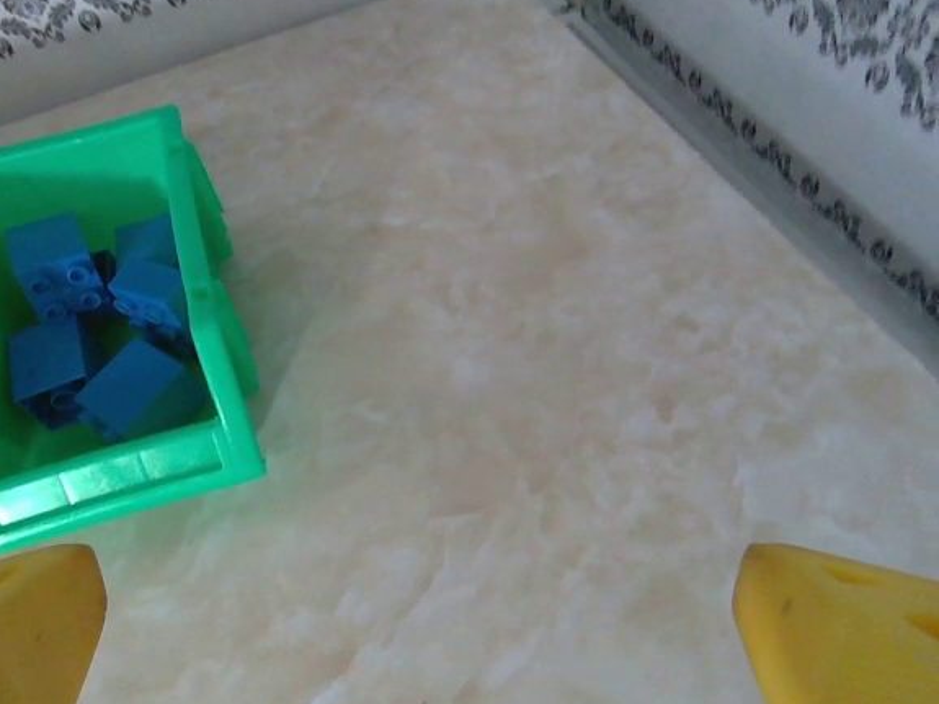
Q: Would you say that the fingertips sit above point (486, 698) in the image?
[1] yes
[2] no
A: [1]
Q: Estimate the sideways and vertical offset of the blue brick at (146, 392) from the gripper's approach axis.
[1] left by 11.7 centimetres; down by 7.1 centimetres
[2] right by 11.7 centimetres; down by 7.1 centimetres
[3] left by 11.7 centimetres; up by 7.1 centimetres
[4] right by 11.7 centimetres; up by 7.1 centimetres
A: [1]
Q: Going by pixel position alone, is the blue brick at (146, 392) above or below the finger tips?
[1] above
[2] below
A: [1]
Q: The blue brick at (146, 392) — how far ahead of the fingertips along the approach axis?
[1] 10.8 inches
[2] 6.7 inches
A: [2]
